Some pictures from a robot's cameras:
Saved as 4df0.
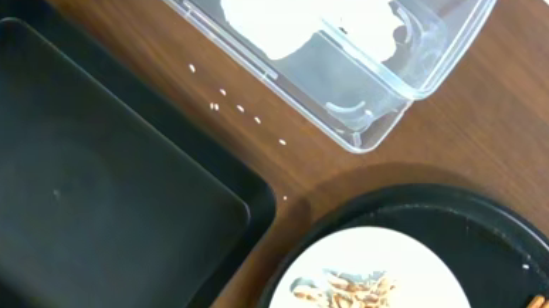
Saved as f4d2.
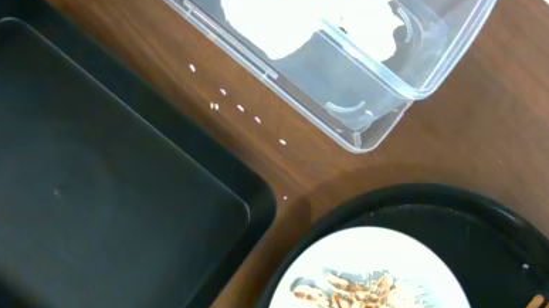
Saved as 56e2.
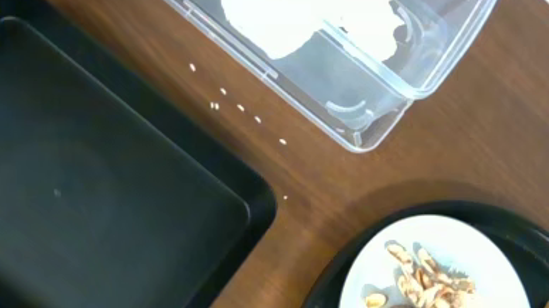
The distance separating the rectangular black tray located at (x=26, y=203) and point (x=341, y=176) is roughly 25.0 cm.
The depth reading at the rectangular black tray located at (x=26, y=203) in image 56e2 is 32.1 cm.
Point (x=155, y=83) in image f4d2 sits 38.2 cm from the camera.
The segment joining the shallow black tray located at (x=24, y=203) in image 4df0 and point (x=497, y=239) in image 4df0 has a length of 40.6 cm.
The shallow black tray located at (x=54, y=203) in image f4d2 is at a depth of 32.7 cm.
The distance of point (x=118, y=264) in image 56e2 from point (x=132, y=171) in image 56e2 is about 7.1 cm.
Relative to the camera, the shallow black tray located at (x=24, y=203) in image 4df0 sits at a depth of 32.0 cm.
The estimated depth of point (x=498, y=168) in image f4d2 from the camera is 46.5 cm.
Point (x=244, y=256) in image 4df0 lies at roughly 33.9 cm from the camera.
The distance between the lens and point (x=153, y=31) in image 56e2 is 39.6 cm.
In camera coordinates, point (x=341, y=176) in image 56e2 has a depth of 40.6 cm.
